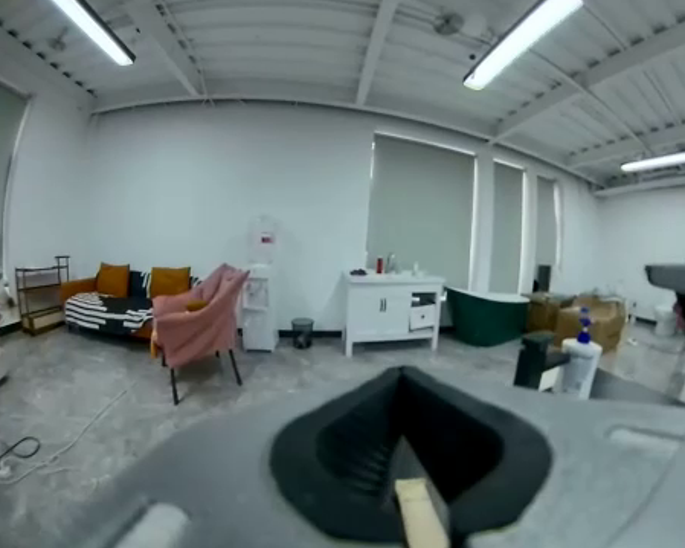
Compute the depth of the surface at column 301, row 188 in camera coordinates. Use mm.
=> 2415
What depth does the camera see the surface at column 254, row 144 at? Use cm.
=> 231.1
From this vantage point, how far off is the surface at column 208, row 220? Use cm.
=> 236.6
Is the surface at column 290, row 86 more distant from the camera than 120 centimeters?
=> yes
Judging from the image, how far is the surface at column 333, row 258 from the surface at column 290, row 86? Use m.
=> 1.952
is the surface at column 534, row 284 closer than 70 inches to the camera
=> no
